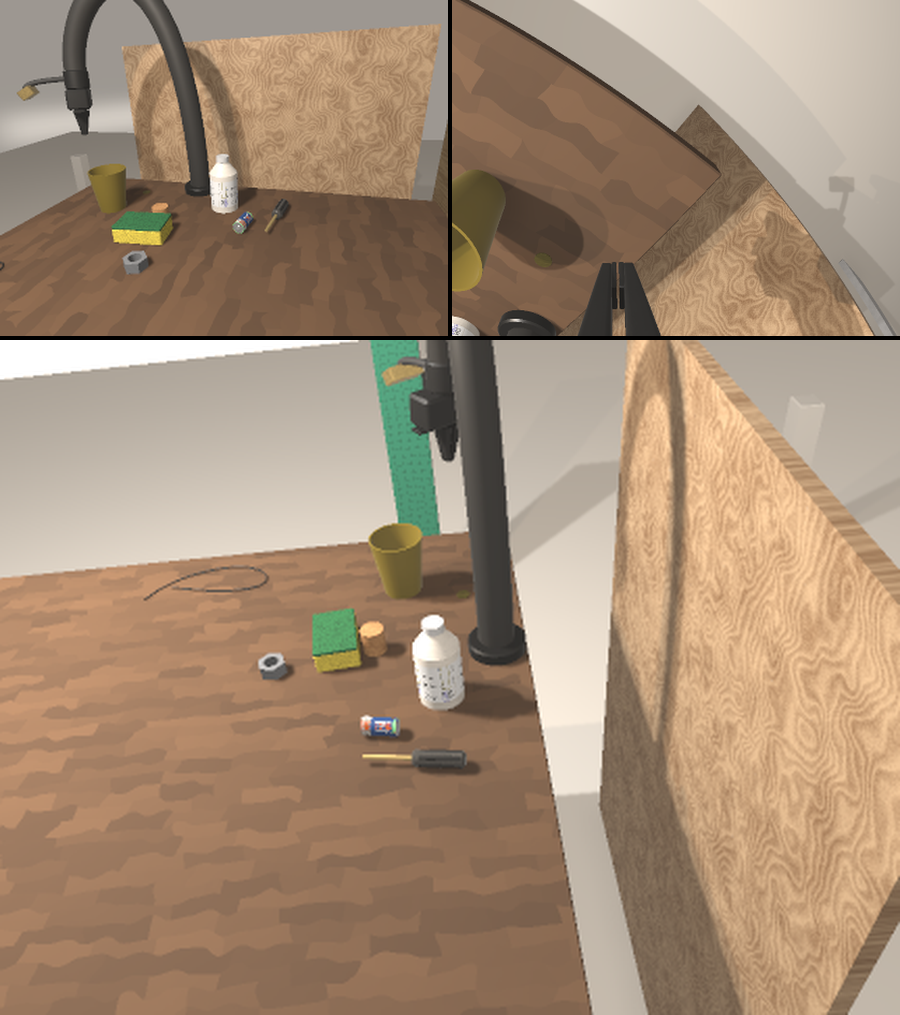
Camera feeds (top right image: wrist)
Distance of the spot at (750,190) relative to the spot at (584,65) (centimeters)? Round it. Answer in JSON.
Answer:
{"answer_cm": 77}
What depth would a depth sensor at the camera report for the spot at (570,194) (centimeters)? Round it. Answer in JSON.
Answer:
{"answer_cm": 30}
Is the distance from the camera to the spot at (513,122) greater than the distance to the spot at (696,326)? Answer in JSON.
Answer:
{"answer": false}
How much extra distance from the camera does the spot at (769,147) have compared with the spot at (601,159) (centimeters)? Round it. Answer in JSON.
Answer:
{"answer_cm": 101}
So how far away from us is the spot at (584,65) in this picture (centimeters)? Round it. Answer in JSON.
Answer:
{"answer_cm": 106}
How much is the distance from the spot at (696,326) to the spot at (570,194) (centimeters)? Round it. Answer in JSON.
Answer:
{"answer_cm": 35}
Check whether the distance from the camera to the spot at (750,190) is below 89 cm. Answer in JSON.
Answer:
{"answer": true}
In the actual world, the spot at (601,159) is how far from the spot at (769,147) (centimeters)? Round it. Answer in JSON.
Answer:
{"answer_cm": 112}
